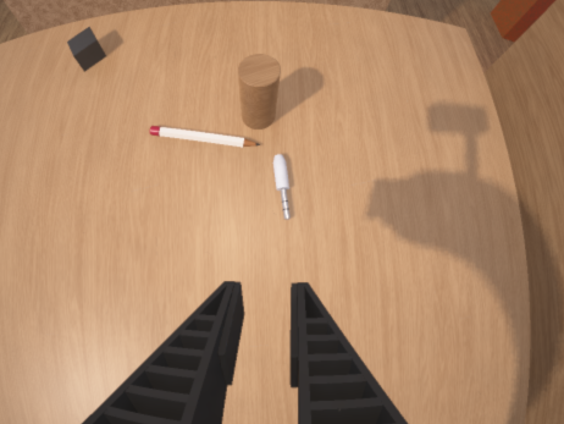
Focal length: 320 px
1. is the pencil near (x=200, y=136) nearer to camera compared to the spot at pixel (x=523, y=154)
Yes
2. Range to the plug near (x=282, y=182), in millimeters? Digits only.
299
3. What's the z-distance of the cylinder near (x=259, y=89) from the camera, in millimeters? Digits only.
249
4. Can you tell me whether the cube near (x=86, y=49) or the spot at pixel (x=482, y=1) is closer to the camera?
cube near (x=86, y=49)
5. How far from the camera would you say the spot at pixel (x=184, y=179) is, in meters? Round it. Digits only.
0.31
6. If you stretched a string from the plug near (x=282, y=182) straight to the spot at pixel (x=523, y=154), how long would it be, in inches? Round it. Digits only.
18
